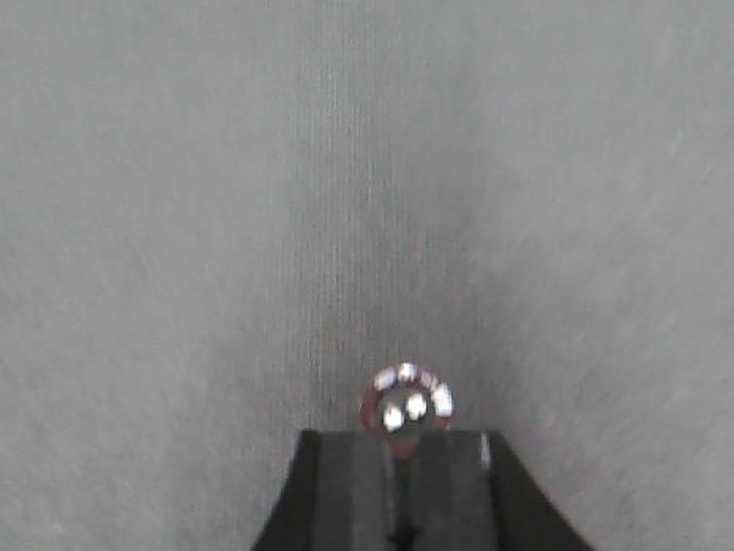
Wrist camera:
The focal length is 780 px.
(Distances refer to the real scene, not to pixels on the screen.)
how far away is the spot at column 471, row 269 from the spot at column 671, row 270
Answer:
0.078 m
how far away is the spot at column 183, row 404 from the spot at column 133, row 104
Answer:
0.134 m
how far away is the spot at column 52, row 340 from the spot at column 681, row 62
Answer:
0.282 m
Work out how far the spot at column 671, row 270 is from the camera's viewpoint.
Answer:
0.300 m
